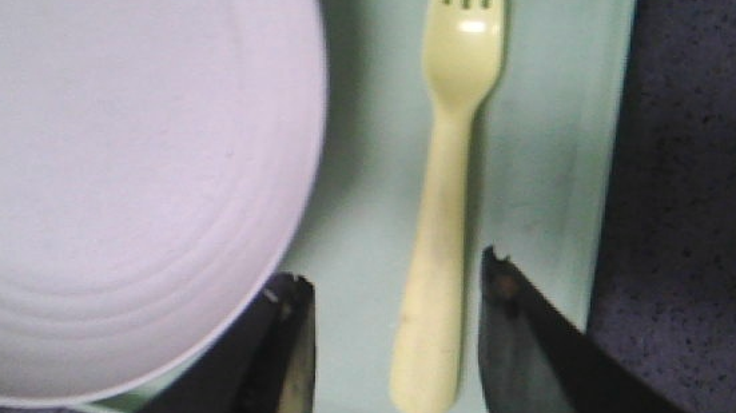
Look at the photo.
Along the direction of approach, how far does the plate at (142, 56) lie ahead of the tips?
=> 144 millimetres.
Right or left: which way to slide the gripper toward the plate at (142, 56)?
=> Left.
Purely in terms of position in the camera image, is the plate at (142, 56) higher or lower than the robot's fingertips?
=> Higher.
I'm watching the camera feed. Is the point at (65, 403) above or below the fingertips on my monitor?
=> Below.
